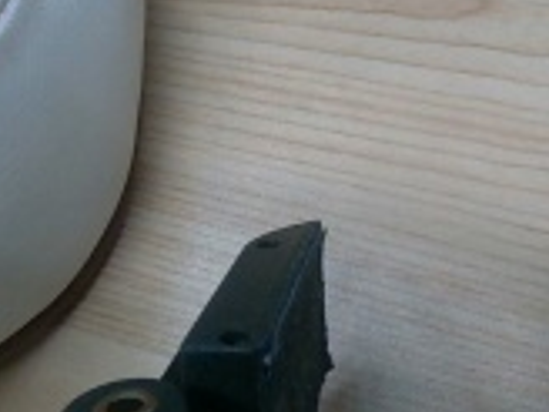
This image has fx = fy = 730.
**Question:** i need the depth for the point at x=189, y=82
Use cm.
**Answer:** 15.8 cm.

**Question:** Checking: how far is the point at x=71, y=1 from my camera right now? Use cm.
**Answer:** 12.7 cm.

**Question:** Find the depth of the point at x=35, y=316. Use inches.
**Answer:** 5.2 in.

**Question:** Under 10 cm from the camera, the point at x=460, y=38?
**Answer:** No.

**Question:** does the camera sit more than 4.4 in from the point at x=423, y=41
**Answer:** Yes.

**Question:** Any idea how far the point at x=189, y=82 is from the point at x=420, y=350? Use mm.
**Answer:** 77 mm.

